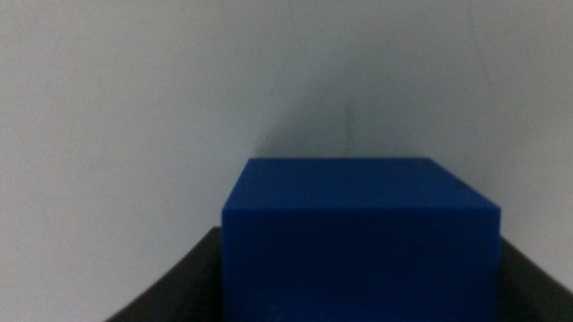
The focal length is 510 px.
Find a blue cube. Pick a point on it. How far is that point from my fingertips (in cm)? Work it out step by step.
Where the fingertips would meet: at (347, 276), depth ≈ 11.9 cm
Blue cube: at (362, 236), depth ≈ 9.8 cm
Forward = object depth − fingertip depth = 9.8 − 11.9 = -2.1 cm
Right of the fingertips ≈ 0.2 cm
Down from the fingertips ≈ -1.3 cm
Distance = √(forward² + right² + down²) = √((-2.1)² + 0.2² + (-1.3)²) = 2.5 cm
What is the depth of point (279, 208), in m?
0.097
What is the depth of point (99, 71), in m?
0.137
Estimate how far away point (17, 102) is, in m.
0.137
